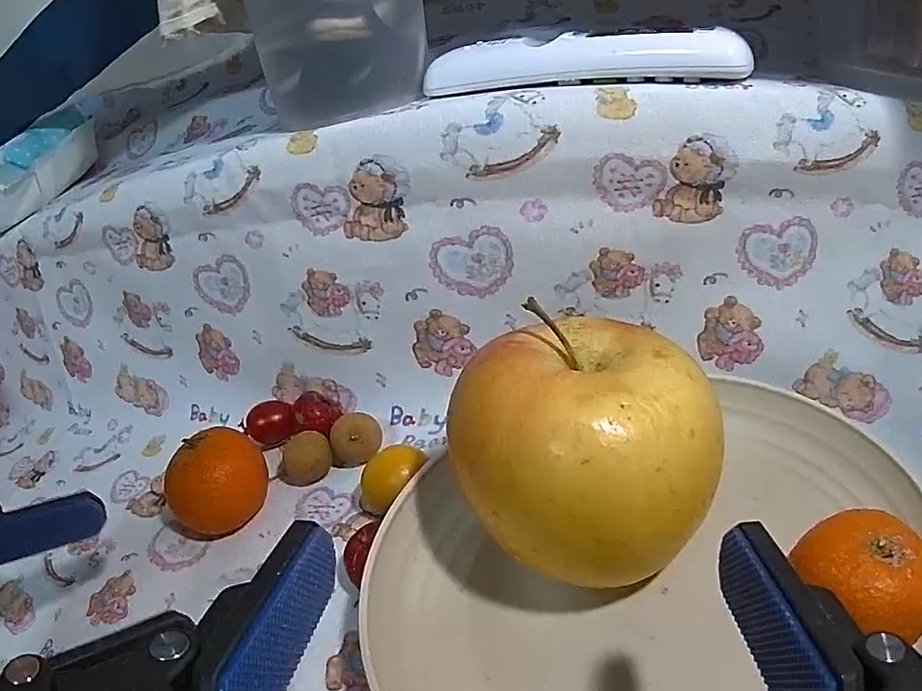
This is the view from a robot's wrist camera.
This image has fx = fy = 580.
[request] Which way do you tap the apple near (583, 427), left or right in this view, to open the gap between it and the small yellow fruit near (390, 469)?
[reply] right
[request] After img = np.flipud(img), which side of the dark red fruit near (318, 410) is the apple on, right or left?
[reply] right
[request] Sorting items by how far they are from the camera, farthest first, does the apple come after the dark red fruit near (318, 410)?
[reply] yes
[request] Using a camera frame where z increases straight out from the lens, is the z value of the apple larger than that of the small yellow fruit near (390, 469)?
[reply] no
